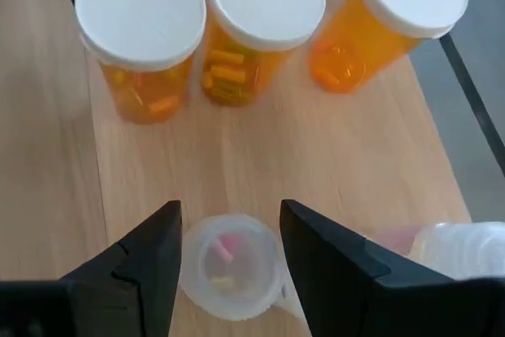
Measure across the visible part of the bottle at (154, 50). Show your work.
Real span ~ 3.6 cm
Edge pixels: (89, 50), (194, 50)
Apparent span = 194 - 89 = 105 px
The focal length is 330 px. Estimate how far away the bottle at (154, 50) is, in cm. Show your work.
Distance = focal length * real span / apparent span = 330 * 3.6 / 105 = 11.3 cm
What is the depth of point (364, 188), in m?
0.175
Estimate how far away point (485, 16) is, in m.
1.613
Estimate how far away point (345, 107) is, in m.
0.188
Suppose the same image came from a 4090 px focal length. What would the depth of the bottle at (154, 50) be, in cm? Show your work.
Distance = focal length * real span / apparent span = 4090 * 3.6 / 105 = 140.2 cm
